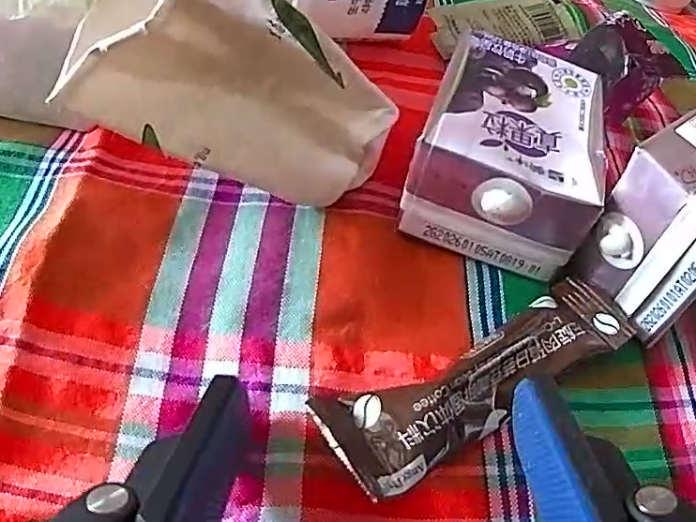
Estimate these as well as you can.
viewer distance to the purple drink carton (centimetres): 14.2
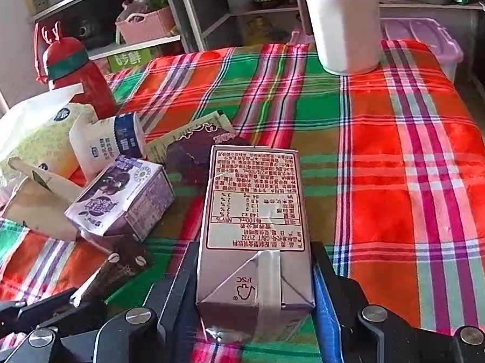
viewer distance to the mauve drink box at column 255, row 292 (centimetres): 9.5
